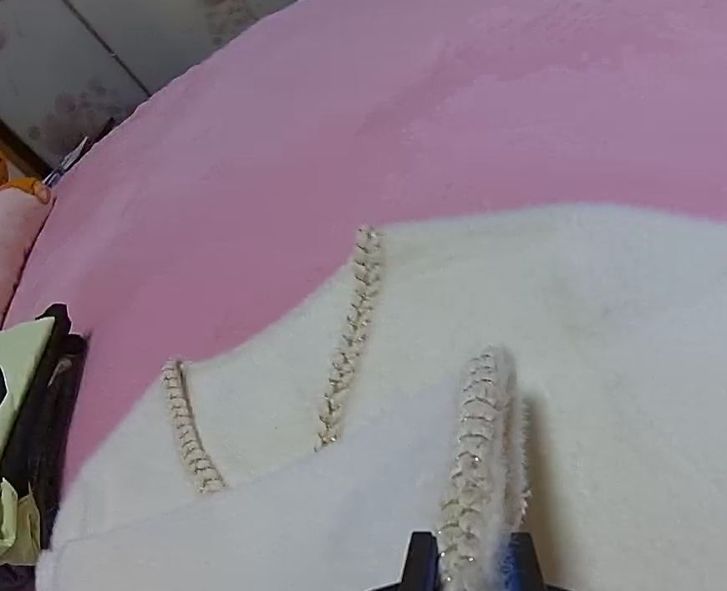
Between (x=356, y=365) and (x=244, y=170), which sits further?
(x=244, y=170)

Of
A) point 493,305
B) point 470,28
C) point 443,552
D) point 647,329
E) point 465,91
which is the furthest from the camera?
point 470,28

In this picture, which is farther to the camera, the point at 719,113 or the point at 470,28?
the point at 470,28

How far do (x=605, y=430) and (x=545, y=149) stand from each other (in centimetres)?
20.0

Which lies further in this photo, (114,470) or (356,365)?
(114,470)

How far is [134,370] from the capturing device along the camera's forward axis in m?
0.424

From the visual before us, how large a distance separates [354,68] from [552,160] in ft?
1.175

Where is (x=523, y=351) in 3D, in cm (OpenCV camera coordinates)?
(7.1, 2.4, 22.0)

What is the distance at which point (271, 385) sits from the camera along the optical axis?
0.298 meters

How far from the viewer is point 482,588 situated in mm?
92

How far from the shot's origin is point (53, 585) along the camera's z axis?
31.8 cm

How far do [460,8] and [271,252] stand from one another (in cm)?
40.0

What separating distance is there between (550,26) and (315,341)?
0.372 metres

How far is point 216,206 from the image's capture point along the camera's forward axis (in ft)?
1.723

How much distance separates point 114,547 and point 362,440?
0.685 feet

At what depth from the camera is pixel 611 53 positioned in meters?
0.348

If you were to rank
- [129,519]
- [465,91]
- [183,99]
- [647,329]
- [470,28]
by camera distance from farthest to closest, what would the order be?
[183,99] > [470,28] > [465,91] > [129,519] > [647,329]

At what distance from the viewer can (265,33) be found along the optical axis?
3.331ft

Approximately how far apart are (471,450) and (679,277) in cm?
14.6

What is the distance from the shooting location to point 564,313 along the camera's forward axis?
22.0 centimetres

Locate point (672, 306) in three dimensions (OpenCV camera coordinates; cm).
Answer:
(13.2, 0.0, 19.4)

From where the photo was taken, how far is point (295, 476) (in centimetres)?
24.4

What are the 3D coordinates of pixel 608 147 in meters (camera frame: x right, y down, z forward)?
(0.144, -0.098, 0.283)
